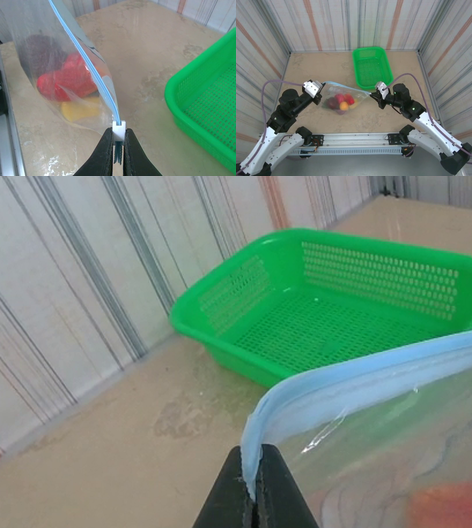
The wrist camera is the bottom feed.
1. For pixel 176,336 and pixel 94,437, whose distance to the camera is larger? Answer in JSON.
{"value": "pixel 176,336"}
2. how far away is pixel 201,216 from the camera in this shot
In centimetres, please. Round it. Answer in JSON.
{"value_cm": 73}
3. From this vantage point, how far off is pixel 112,230? In centimetres, please. Round it. Answer in JSON.
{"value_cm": 65}
